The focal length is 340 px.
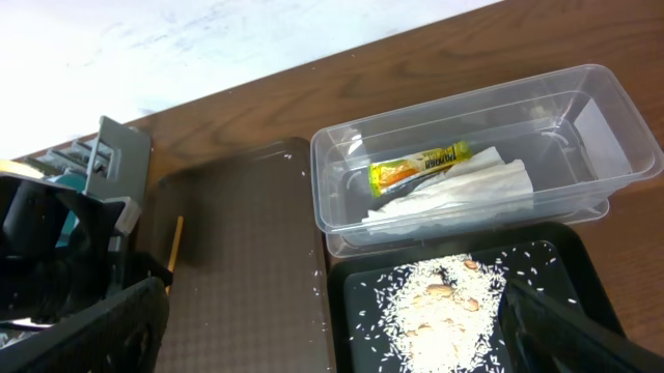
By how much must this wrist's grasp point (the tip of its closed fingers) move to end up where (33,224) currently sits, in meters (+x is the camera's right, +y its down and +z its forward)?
(-0.250, -0.001, 0.188)

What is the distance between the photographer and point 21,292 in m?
0.282

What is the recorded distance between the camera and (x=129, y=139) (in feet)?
1.918

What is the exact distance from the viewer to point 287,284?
1.448ft

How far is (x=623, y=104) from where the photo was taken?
0.318 m

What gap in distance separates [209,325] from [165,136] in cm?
36.3

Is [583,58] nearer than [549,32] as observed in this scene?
Yes

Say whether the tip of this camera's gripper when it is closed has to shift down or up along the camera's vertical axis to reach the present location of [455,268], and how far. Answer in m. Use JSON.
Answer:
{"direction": "down", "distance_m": 0.062}

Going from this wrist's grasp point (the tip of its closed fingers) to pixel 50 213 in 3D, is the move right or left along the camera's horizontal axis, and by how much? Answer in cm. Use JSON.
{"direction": "left", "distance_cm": 24.4}

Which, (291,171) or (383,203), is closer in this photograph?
(383,203)

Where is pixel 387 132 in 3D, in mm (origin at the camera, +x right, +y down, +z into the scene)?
(72, -65, 415)

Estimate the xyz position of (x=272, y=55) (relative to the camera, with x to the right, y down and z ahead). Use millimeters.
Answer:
(-97, -223, 577)

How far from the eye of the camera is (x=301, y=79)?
1.918 feet

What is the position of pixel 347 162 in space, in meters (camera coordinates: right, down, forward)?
(0.025, -0.031, 0.460)

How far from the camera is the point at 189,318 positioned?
463mm

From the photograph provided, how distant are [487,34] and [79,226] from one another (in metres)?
0.591

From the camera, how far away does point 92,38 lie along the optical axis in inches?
20.06

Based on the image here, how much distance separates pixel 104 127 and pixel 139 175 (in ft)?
0.307

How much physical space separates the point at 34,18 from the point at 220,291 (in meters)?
0.468

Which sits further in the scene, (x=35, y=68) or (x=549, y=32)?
(x=35, y=68)

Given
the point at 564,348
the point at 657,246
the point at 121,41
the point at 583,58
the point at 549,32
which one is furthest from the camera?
the point at 121,41

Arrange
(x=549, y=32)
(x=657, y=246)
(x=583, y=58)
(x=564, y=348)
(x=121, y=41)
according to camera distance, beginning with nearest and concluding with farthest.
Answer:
(x=564, y=348), (x=657, y=246), (x=583, y=58), (x=549, y=32), (x=121, y=41)

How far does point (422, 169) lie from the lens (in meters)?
0.427

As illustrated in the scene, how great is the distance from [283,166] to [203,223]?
0.152m

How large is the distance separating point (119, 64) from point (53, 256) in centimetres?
37.3

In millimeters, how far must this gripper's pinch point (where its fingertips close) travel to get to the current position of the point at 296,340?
352

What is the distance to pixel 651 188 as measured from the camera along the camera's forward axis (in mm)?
365
